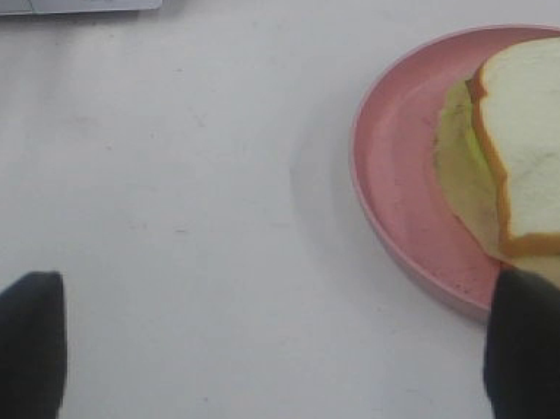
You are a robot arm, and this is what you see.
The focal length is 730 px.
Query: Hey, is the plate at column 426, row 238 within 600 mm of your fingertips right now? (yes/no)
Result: Yes.
